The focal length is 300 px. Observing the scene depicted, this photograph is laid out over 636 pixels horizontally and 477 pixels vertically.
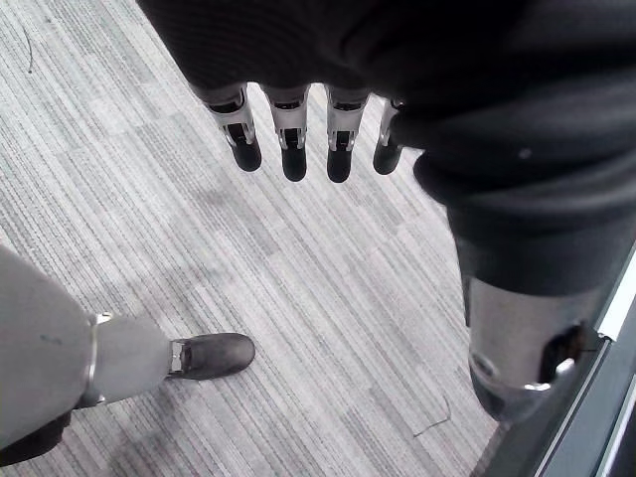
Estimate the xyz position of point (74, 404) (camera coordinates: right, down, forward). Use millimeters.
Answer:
(-161, 100, 191)

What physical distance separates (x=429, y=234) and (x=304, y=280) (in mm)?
328

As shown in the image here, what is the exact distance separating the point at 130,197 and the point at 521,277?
0.62 meters

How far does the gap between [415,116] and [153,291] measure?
1.794ft

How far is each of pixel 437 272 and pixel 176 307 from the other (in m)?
0.54

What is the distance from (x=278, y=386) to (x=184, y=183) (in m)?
0.41

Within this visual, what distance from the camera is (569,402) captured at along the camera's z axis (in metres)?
0.56

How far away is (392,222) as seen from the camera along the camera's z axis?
2.282 feet

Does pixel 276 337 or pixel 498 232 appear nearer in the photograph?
pixel 498 232

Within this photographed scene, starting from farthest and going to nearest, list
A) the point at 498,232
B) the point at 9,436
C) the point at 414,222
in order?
the point at 414,222, the point at 9,436, the point at 498,232

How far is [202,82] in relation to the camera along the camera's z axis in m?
0.10

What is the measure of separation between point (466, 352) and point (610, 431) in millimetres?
260

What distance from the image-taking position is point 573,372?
2.013ft

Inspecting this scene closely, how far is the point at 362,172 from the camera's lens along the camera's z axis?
712mm

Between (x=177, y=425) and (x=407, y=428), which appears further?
(x=407, y=428)

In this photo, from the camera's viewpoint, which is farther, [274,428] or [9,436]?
[274,428]

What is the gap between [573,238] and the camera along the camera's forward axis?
0.06 meters

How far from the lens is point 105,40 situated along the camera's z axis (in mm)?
602

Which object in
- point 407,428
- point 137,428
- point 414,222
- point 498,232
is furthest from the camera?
point 414,222

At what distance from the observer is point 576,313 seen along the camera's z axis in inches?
2.91

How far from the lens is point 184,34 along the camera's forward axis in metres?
0.08

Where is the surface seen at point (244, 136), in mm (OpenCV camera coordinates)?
(-41, -55, 152)

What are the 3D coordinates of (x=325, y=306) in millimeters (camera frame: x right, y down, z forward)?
(-4, 116, 587)
